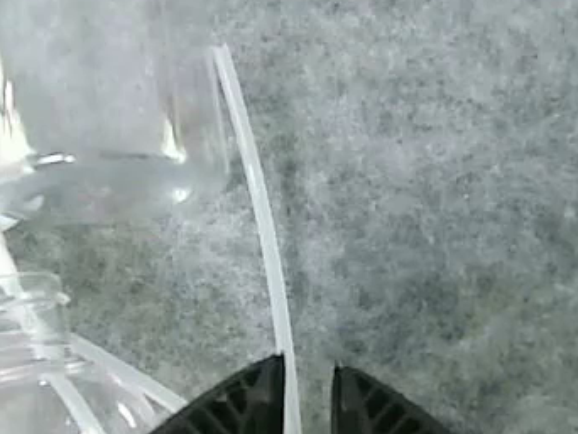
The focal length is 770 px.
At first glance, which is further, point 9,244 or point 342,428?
point 9,244

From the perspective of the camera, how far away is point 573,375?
128mm

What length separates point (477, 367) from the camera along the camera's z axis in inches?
5.25

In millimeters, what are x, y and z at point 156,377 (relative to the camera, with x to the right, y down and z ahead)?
(-26, 31, 150)

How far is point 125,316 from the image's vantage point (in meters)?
0.153

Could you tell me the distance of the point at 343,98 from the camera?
14.8 cm

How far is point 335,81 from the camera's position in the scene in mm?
149

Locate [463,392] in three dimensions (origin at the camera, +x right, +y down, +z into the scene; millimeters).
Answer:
(31, 31, 133)

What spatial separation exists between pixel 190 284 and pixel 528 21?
0.081 meters

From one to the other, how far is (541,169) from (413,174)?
23mm

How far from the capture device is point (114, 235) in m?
0.157

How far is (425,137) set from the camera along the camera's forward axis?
5.59 inches

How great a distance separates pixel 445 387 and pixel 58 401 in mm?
68

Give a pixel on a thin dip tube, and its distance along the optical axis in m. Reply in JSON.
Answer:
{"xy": [271, 255], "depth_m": 0.146}

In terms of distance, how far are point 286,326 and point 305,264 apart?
0.012m

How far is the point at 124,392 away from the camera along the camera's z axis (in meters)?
0.142
